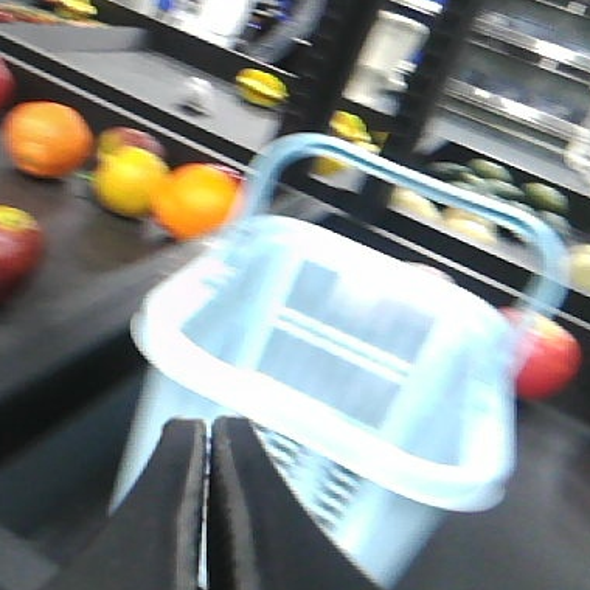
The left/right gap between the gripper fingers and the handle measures 0.04 m to the right.
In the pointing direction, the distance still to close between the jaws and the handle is 0.40 m.
